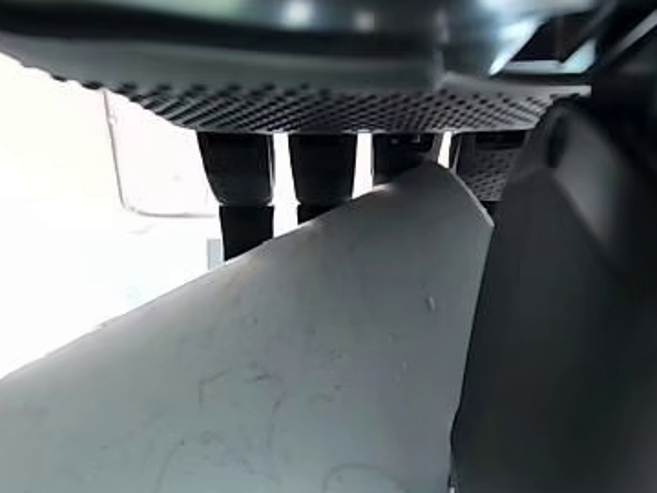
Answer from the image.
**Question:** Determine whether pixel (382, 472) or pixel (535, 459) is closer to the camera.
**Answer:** Pixel (535, 459) is nearer the lens.

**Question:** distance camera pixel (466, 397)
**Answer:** 6.5 centimetres or so.

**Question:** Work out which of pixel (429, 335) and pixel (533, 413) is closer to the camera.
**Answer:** That's pixel (533, 413).

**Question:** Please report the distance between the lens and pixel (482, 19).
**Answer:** That's 4.9 centimetres.

